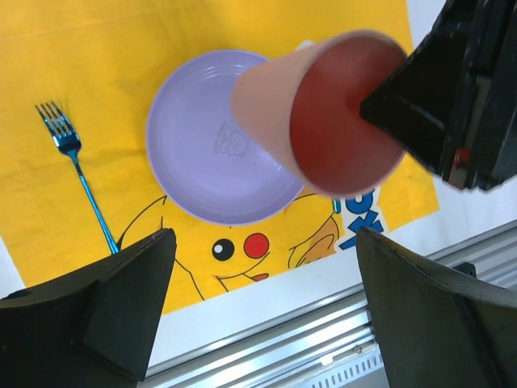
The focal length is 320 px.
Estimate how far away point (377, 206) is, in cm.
45.2
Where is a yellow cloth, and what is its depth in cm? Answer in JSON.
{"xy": [98, 56], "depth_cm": 33.3}
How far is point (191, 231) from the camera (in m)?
0.390
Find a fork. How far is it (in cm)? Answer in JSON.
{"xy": [65, 137], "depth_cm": 33.8}
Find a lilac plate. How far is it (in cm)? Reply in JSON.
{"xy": [218, 174], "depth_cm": 38.4}
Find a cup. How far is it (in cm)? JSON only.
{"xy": [325, 73], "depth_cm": 21.1}
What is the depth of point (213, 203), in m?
0.383
